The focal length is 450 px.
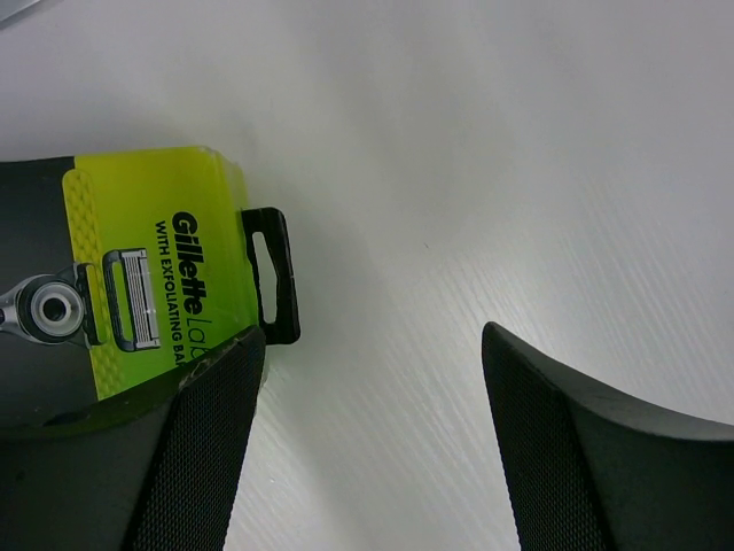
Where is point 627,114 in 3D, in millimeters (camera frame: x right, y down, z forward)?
(123, -79, 215)

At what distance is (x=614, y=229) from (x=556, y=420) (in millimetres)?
165

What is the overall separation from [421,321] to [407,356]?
0.02m

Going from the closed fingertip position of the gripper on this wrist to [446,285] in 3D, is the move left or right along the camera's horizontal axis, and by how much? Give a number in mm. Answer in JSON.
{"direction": "right", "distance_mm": 36}

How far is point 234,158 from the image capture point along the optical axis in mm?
197

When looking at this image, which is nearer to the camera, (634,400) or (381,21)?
(634,400)

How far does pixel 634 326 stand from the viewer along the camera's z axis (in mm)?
227

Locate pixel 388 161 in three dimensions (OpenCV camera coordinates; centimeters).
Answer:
(0.7, -5.3, 20.5)

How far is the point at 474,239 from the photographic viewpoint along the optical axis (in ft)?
0.70

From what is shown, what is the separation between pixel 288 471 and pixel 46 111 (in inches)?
7.53

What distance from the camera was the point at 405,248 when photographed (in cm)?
21.0

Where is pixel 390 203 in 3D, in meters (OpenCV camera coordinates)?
(0.008, -0.034, 0.207)

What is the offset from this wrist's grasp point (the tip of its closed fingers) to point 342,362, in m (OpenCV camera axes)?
(-0.013, 0.021, 0.062)

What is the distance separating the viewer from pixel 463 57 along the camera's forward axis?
20.4cm

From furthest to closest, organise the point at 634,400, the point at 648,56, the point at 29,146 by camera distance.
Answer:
1. the point at 648,56
2. the point at 29,146
3. the point at 634,400

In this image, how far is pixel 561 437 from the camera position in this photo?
0.09 metres

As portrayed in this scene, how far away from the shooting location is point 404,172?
20.6 cm

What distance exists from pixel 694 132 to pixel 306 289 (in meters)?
0.20

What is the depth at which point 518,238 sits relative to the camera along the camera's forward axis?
21.5cm

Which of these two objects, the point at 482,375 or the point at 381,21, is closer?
the point at 381,21

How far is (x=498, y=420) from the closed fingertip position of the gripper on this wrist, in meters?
0.05

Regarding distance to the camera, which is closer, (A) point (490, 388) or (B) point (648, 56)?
(A) point (490, 388)

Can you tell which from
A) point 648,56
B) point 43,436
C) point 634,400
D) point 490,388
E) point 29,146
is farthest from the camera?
point 648,56

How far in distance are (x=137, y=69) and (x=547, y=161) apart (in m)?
0.19

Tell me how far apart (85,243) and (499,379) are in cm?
13.6

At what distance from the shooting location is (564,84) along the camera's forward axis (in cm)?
21.0

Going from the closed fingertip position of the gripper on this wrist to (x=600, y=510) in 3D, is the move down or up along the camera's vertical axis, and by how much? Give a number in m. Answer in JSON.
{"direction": "down", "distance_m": 0.018}
